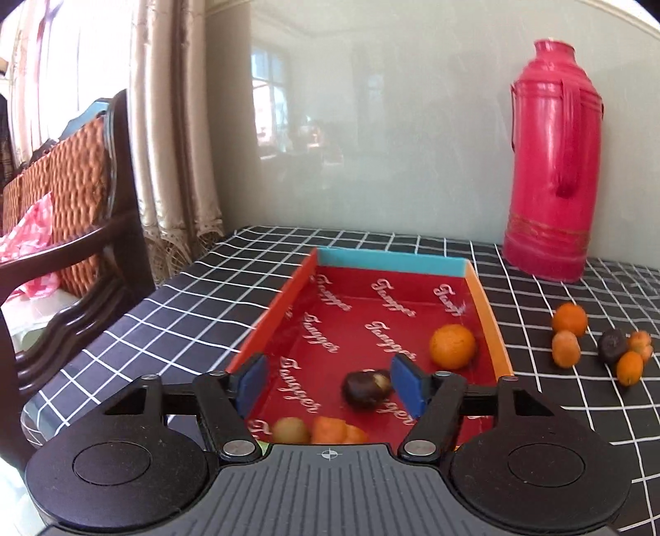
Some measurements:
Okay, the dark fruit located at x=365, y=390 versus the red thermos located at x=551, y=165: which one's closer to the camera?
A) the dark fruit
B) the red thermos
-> A
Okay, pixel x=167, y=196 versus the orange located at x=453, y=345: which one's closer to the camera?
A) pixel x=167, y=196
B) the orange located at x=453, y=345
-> B
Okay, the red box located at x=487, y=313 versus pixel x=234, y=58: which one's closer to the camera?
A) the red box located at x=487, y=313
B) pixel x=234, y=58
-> A
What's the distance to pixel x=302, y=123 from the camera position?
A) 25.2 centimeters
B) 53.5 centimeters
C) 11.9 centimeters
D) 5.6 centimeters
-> B
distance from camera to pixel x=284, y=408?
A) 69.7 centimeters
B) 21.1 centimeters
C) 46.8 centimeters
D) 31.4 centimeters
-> B
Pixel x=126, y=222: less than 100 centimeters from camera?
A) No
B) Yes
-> B
